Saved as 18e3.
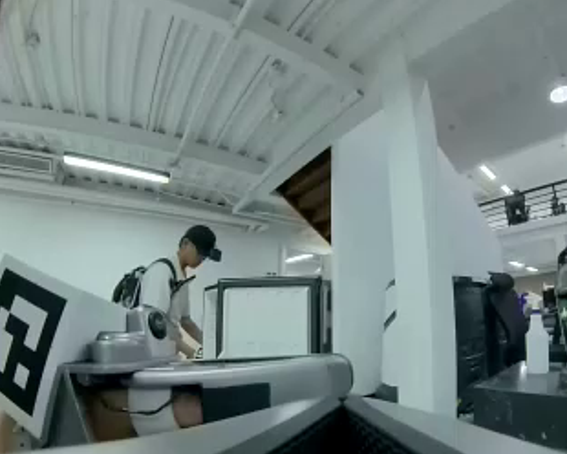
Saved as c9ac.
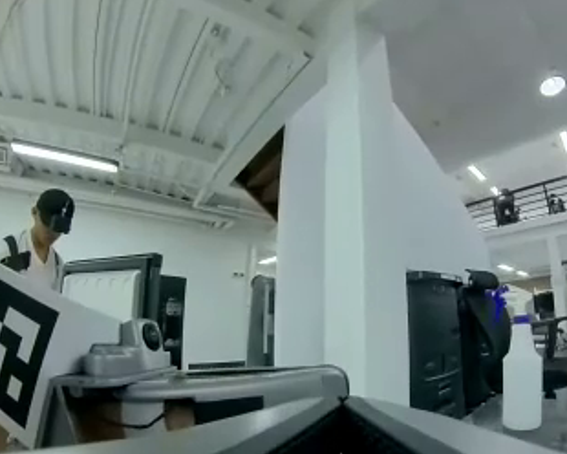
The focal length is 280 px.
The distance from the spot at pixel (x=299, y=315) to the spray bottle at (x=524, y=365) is 1.37 m.
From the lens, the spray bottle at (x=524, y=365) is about 0.33 m away.
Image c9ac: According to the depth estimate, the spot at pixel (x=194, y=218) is 4.16 m from the camera.
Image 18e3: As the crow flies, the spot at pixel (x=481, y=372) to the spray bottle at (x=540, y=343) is 1.04 m.
